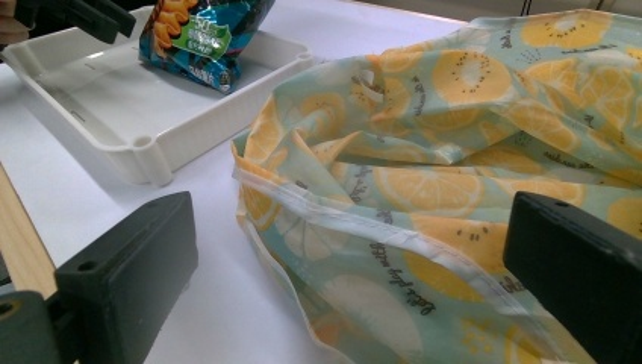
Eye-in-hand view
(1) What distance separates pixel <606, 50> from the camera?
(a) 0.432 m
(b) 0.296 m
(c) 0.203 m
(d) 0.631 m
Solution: c
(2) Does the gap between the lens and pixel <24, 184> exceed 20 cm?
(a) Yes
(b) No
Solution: a
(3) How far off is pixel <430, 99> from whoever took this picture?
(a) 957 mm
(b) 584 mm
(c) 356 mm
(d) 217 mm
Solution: d
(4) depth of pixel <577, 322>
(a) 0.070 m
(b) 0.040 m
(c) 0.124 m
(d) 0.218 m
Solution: a
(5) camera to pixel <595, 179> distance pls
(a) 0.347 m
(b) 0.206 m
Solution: b
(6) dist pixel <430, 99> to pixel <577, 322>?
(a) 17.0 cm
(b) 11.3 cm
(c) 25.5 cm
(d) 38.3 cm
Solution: a
